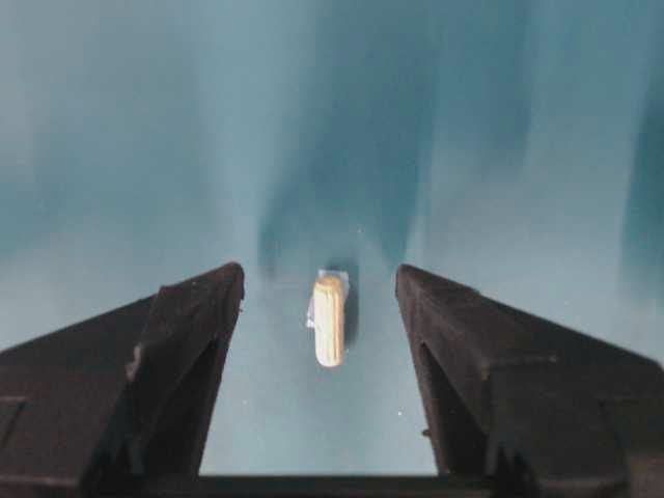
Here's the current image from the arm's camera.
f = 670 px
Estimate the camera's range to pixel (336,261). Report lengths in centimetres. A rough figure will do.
around 19 centimetres

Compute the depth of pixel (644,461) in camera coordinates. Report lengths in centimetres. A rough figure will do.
around 8 centimetres

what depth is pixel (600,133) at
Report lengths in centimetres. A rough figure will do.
around 17 centimetres

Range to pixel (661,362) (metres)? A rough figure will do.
around 0.20 metres

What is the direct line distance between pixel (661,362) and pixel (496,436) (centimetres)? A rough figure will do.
around 12 centimetres

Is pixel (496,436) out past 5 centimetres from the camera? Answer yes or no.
yes

